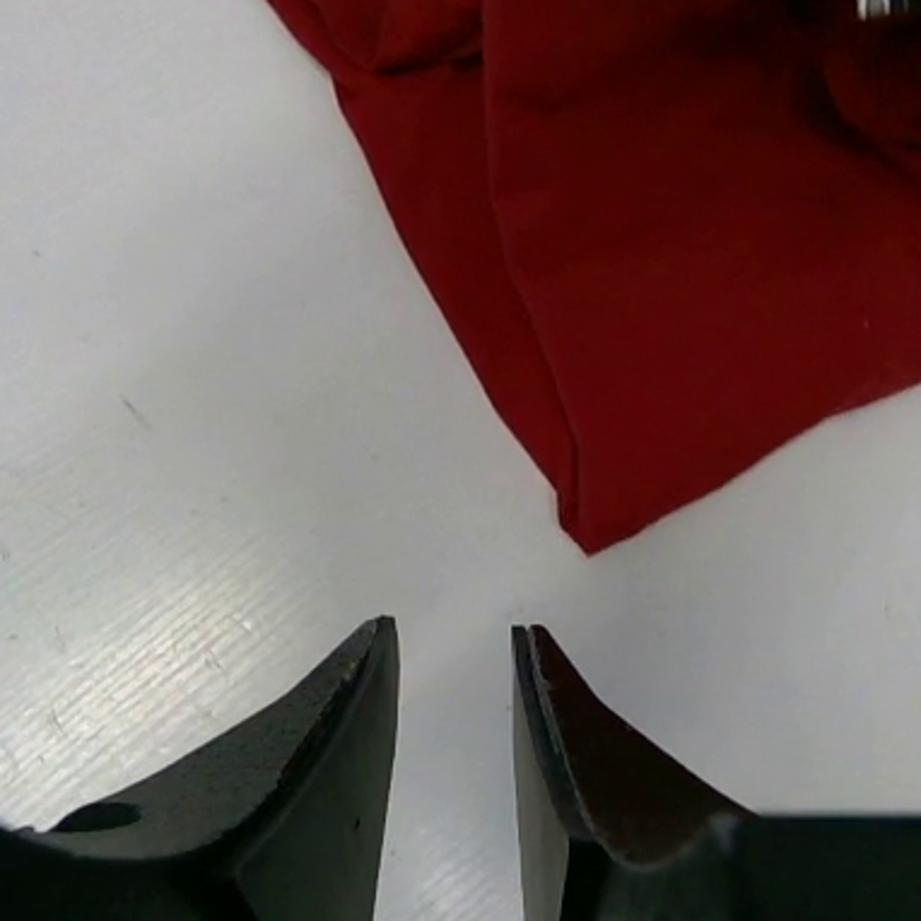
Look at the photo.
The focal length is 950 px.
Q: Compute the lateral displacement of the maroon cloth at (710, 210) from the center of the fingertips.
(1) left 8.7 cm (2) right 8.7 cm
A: (2) right 8.7 cm
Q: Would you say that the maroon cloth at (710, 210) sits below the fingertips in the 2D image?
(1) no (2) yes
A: (1) no
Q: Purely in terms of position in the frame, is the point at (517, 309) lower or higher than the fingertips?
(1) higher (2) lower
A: (1) higher
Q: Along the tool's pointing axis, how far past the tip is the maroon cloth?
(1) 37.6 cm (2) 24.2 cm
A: (2) 24.2 cm
